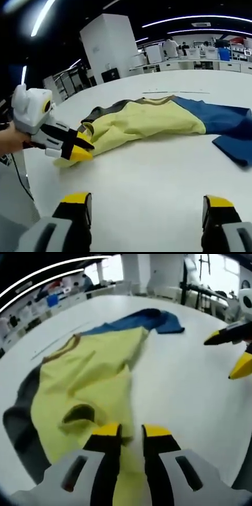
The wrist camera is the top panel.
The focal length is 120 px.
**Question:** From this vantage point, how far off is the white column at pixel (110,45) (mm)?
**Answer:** 2431 millimeters

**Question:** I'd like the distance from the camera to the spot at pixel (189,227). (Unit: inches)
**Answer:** 3.4 inches

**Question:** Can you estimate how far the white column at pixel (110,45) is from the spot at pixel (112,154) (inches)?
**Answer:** 116.8 inches

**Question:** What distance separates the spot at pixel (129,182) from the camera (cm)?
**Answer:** 17.2 centimeters

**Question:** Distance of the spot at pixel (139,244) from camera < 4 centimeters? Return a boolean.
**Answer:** false

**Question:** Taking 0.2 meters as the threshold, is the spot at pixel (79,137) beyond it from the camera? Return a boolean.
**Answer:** true

